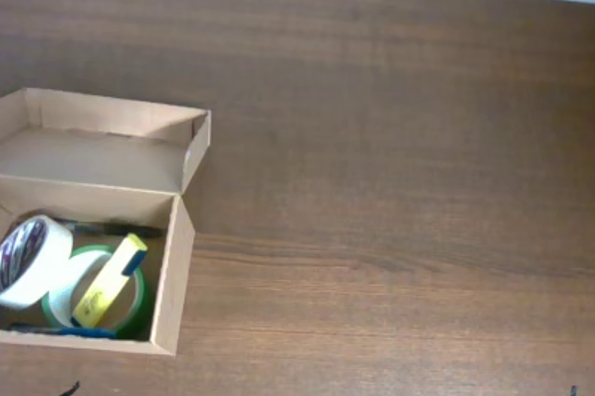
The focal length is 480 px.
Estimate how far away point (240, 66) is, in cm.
59.7
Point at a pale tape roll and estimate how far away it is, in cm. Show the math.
Location: (30, 258)
Endpoints: (3, 303), (53, 221)
Apparent size = √((53 - 3)² + (303 - 221)²) = 96 px
Real size ≈ 8.1 cm
Distance from the camera = focal length · real size / apparent size = 480 · 8.1 / 96 = 40.5 cm
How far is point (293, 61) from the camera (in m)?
0.610
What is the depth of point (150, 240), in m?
0.503
